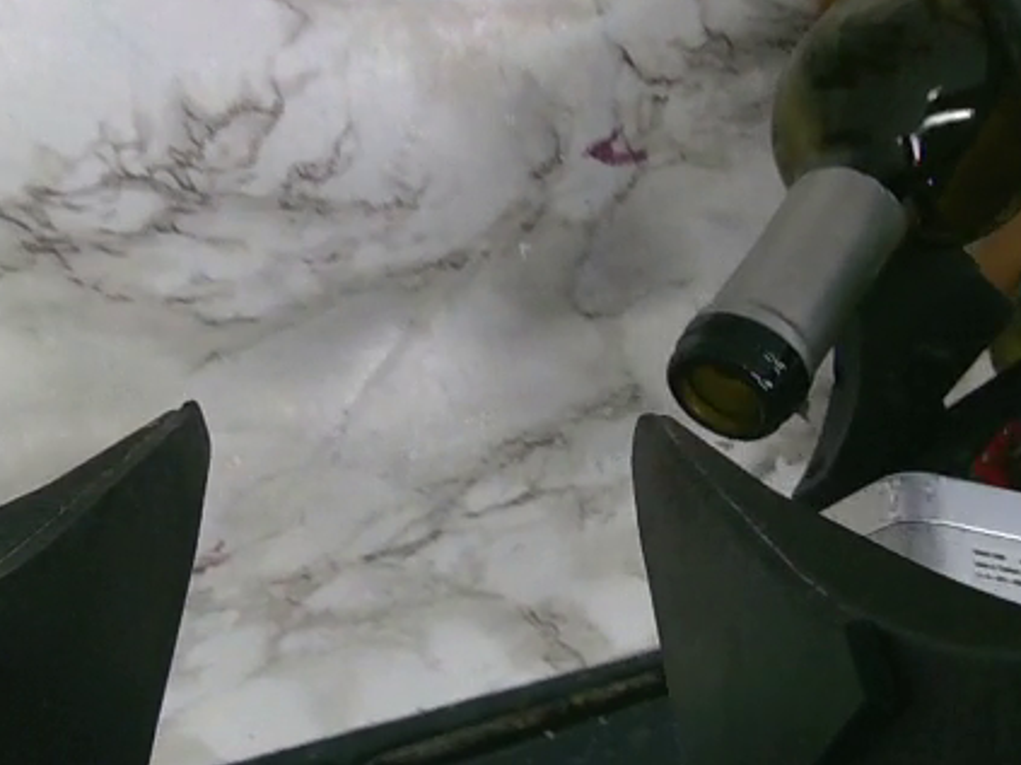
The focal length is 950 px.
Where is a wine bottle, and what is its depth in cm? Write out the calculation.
Pixel: (901, 126)
Endpoints: (804, 42), (994, 231)
Apparent span = √((994 − 804)² + (231 − 42)²) = 268 px
Real span ≈ 7.1 cm
Distance from the camera = focal length × real span ÷ apparent span = 950 × 7.1 ÷ 268 = 25.2 cm
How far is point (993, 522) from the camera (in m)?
0.161
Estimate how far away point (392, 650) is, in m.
0.347
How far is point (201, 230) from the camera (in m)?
0.293
